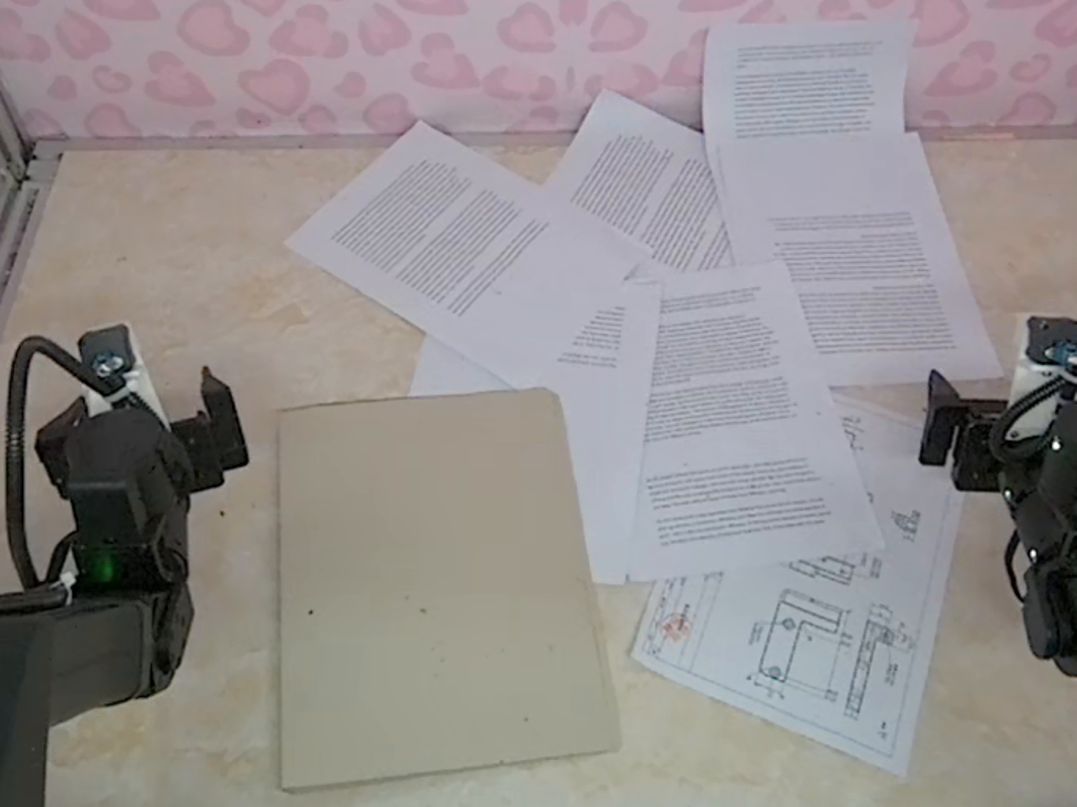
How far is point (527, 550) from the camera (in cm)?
93.3
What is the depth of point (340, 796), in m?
0.830
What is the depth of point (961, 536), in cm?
94.4
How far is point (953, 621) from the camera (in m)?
0.904
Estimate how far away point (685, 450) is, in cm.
99.5
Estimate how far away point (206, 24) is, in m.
1.152
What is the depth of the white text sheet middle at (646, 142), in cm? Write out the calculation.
Endpoints: (580, 128), (712, 156)
Actual size ~ 14.0 cm
Apparent size = sqrt((712 - 580)**2 + (156 - 128)**2) = 135 px
Focal length ~ 1170 px
Distance = focal length * actual size / apparent size = 1170 * 14.0 / 135 = 121.3 cm
